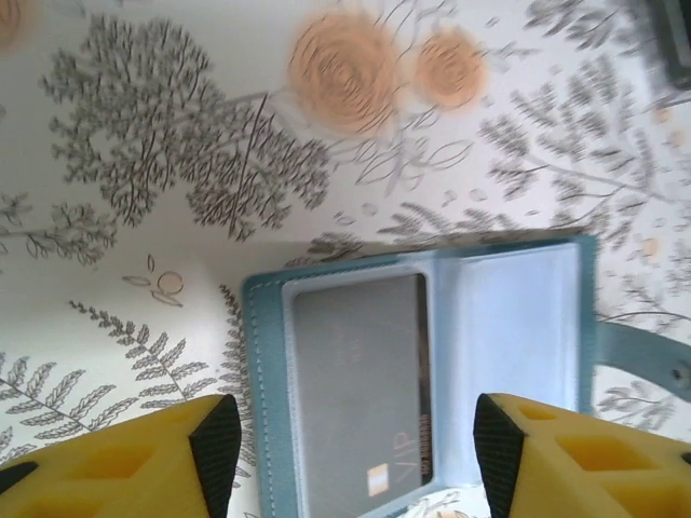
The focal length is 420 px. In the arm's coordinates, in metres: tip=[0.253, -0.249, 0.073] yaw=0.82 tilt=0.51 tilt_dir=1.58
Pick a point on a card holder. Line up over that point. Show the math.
Card holder: at (375, 351)
Going straight down, the gripper lands at: (303, 354)
Offset right in the image ≈ 0.026 m
Offset up in the image ≈ -0.003 m
Image right, in the arm's axes = (cos(yaw), sin(yaw)) = (cos(0.82), sin(0.82)) = (0.682, 0.731)
Image up, in the arm's axes = (-sin(yaw), cos(yaw)) = (-0.731, 0.682)
Move = offset right · image right + offset up · image up = 0.026 · (0.682, 0.731) + (-0.003) · (-0.731, 0.682) = (0.020, 0.017) m
Goal = tip + move = (0.253, -0.249) + (0.020, 0.017) = (0.273, -0.232) m
Length of the move = √(0.020² + 0.017²) = 0.026 m
Lined up before moving (within 0.02 m)? 0.026 ≥ 0.02, so no
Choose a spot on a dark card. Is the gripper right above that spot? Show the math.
Dark card: at (361, 334)
Going straight down, the gripper lands at: (303, 354)
Offset right in the image ≈ 0.021 m
Offset up in the image ≈ 0.004 m
Image right, in the arm's axes = (cos(yaw), sin(yaw)) = (cos(0.82), sin(0.82)) = (0.682, 0.731)
Image up, in the arm's axes = (-sin(yaw), cos(yaw)) = (-0.731, 0.682)
Move = offset right · image right + offset up · image up = 0.021 · (0.682, 0.731) + 0.004 · (-0.731, 0.682) = (0.011, 0.018) m
Goal = tip + move = (0.253, -0.249) + (0.011, 0.018) = (0.264, -0.231) m
Length of the move = √(0.011² + 0.018²) = 0.021 m
Lined up (within 0.02 m)? 0.021 ≥ 0.02, so no
